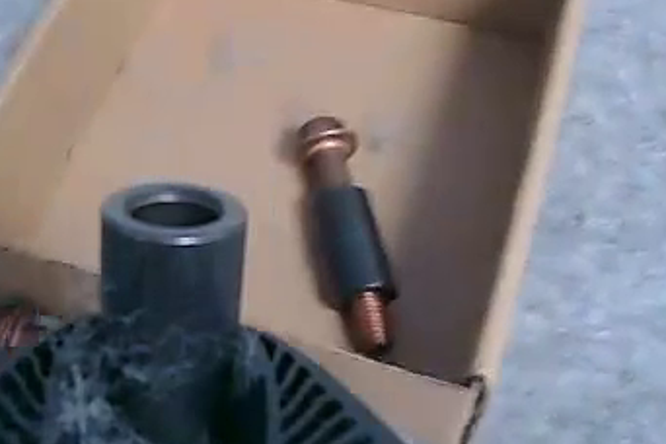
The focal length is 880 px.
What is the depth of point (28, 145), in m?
0.270
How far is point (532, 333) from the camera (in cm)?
25.0
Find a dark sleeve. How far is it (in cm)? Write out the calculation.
Pixel: (176, 238)
Edges: (103, 252), (244, 261)
Size in the image = √((244 - 103)² + (261 - 252)²) = 141 px
Actual size ≈ 1.8 cm
Depth = focal length · actual size / size in the image = 880 · 1.8 / 141 = 11.2 cm
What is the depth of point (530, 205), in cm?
21.4
